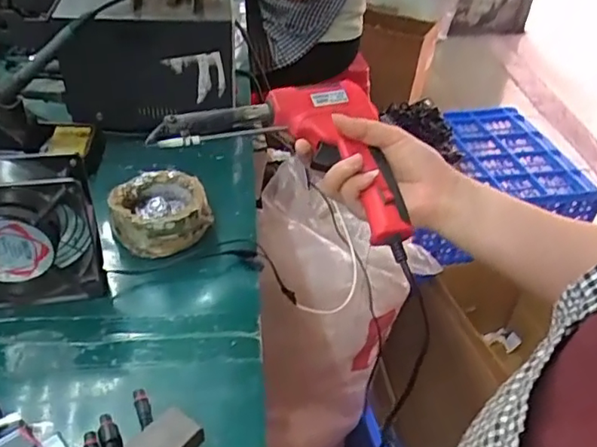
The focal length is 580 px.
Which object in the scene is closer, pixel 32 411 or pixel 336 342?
pixel 32 411

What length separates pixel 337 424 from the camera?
0.916 meters

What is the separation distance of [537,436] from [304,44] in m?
1.212

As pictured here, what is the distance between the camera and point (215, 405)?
0.405 metres

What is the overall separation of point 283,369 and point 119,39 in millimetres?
467

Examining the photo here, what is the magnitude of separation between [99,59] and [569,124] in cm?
214.6

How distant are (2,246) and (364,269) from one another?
54.3cm

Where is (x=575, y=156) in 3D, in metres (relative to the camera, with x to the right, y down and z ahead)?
(1.042, -0.251, 2.172)

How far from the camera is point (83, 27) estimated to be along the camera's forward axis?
566 millimetres

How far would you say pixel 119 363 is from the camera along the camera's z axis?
1.416ft

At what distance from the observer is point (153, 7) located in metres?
0.615

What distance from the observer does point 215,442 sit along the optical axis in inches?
15.08

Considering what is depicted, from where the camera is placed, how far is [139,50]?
1.983ft

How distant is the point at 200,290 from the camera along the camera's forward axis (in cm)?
49.9

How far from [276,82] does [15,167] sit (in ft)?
3.197

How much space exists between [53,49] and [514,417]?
20.71 inches

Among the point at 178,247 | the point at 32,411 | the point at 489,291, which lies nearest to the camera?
the point at 32,411

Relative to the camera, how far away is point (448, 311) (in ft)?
3.800

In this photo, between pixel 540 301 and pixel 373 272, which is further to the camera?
pixel 540 301

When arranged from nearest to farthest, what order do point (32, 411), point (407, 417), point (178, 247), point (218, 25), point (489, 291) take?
1. point (32, 411)
2. point (178, 247)
3. point (218, 25)
4. point (407, 417)
5. point (489, 291)

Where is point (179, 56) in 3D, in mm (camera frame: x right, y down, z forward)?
(-128, -180, 620)

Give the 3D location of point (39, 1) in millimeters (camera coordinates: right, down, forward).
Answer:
(-299, -257, 666)
